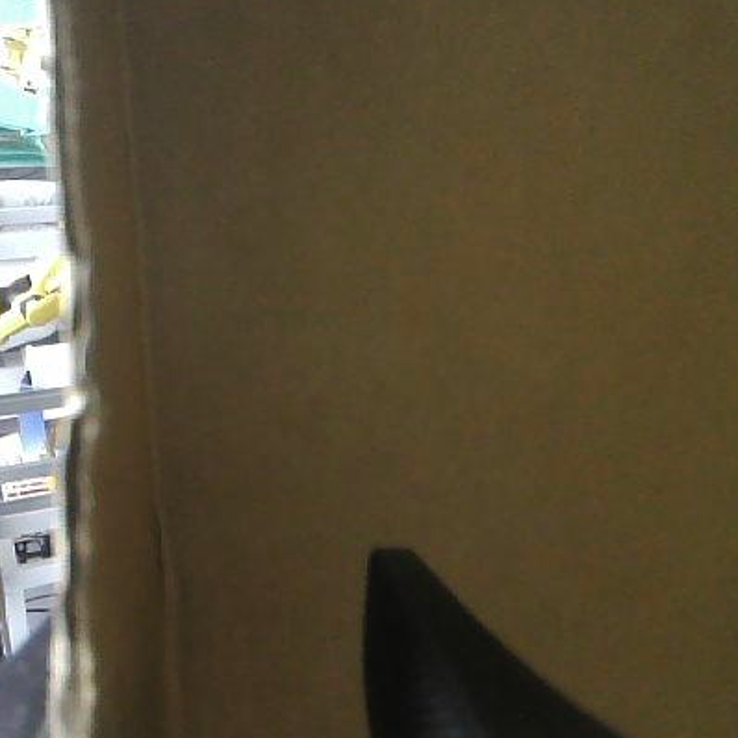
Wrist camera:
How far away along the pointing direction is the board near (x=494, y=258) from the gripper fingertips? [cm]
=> 5.3
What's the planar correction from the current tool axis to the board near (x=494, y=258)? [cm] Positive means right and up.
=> +4.1, +3.6
